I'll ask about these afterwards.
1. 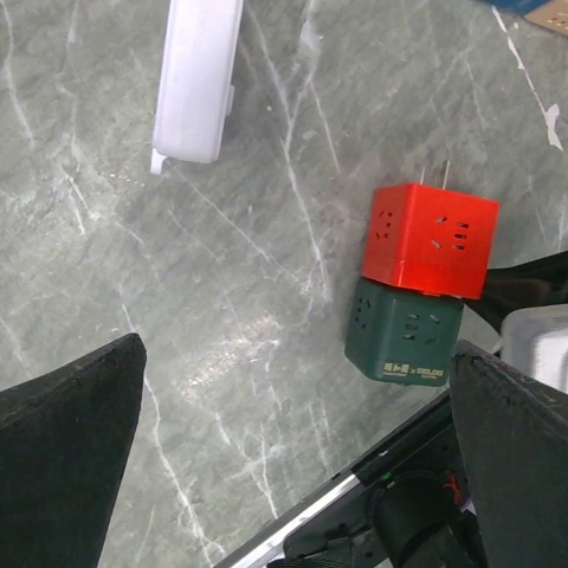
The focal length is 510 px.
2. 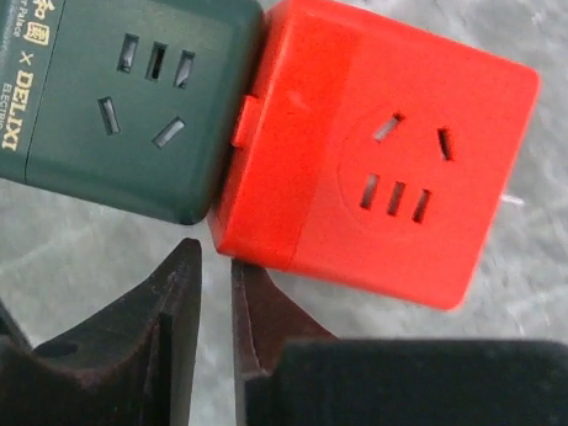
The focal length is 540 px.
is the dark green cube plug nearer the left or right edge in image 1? right
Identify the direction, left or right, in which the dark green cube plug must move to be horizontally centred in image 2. right
